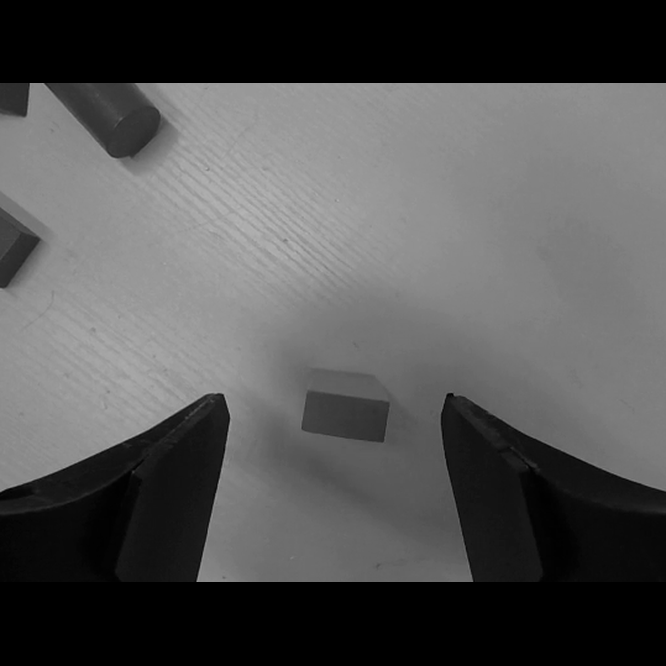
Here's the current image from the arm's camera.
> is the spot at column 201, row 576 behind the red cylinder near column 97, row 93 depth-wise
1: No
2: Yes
2
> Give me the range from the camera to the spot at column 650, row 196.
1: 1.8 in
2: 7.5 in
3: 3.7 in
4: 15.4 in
2
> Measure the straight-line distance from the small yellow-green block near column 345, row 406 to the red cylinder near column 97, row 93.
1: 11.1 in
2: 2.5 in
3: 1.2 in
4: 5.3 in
4
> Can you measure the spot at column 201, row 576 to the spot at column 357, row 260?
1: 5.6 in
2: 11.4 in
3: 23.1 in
1
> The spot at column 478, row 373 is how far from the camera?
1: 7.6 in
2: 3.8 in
1
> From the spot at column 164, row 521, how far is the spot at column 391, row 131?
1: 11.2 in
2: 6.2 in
2
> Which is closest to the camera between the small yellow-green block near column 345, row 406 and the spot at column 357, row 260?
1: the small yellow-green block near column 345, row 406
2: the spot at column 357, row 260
1
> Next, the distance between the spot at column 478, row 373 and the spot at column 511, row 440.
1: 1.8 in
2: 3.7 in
2
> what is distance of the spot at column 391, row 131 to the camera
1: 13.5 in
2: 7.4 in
2
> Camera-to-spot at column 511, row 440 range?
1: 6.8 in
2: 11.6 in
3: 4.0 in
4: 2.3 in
3
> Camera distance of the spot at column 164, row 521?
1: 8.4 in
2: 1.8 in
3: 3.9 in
3
